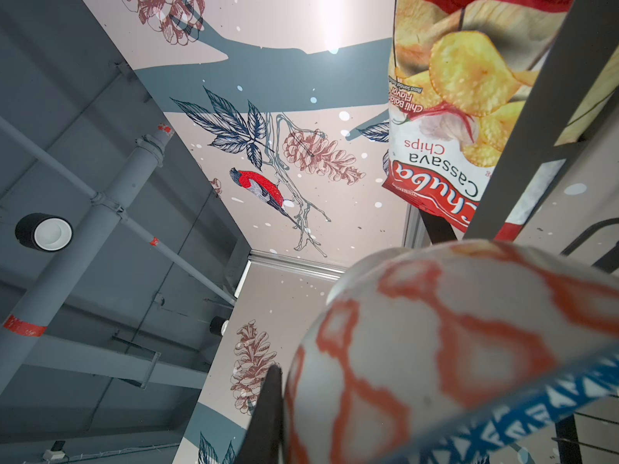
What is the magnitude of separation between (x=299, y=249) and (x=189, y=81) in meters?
0.54

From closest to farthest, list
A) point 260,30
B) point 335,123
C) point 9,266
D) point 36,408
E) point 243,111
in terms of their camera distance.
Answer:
point 260,30, point 335,123, point 243,111, point 9,266, point 36,408

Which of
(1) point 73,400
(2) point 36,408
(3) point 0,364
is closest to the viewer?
(3) point 0,364

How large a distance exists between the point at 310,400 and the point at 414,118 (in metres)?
0.28

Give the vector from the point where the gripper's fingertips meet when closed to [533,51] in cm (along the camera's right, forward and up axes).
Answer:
(14.6, 7.6, 15.5)

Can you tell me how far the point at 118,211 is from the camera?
5.037 feet

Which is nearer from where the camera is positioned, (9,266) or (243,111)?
(243,111)

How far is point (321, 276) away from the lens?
87.1 centimetres

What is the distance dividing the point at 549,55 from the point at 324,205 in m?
0.49

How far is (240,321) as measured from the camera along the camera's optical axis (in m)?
0.87

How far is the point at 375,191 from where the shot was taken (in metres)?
0.55

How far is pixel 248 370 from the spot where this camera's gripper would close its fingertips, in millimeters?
794

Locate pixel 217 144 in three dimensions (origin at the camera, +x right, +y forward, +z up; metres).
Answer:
(-0.210, 0.571, 0.186)

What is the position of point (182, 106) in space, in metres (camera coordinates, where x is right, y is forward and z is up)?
(-0.260, 0.510, 0.241)

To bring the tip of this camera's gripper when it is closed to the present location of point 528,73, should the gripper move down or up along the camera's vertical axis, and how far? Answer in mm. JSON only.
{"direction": "up", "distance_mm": 146}

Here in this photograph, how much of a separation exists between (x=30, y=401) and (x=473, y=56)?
3149 mm

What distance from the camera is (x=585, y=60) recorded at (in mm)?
156

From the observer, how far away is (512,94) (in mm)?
195

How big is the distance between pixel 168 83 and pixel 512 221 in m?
0.57

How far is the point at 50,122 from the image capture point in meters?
1.79

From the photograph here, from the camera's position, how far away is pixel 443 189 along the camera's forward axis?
32.5 cm

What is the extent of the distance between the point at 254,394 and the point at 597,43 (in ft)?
2.83

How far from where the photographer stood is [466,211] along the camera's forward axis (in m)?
0.31

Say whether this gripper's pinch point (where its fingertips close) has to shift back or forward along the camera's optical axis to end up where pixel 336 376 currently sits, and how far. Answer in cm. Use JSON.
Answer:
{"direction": "back", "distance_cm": 3.6}

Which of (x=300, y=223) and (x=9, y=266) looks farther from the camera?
(x=9, y=266)

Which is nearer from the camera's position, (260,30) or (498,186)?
(498,186)

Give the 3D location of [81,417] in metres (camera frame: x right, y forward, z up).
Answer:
(-2.077, 2.233, -1.569)
